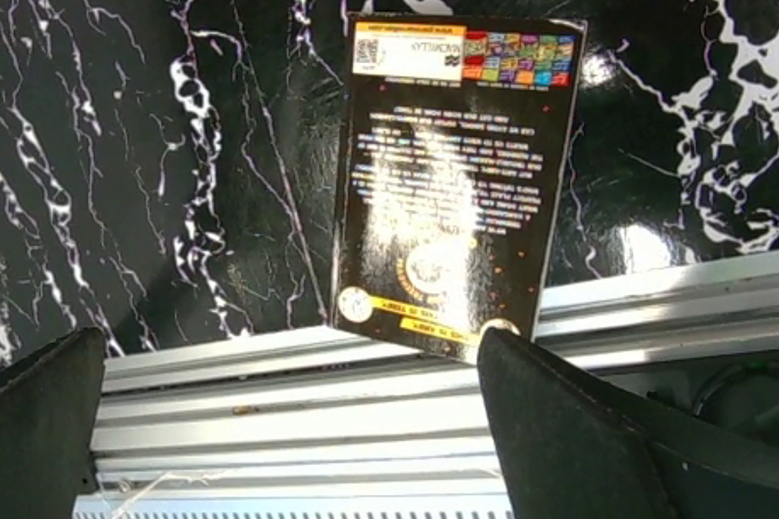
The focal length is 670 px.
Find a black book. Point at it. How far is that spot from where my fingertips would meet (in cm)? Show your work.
Where the fingertips would meet: pixel (288, 346), depth: about 14.9 cm
Black book: pixel (453, 141), depth: about 37.0 cm
Ahead = object depth - fingertip depth = 37.0 - 14.9 = 22.1 cm
Right of the fingertips: about 8.9 cm
Down from the fingertips: about -8.5 cm
Straight-line distance = sqrt(ahead^2 + right^2 + down^2) = sqrt(22.1^2 + 8.9^2 + (-8.5)^2) = 25.3 cm
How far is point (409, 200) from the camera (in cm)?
39.1
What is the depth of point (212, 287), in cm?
49.3
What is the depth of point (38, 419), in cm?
11.3
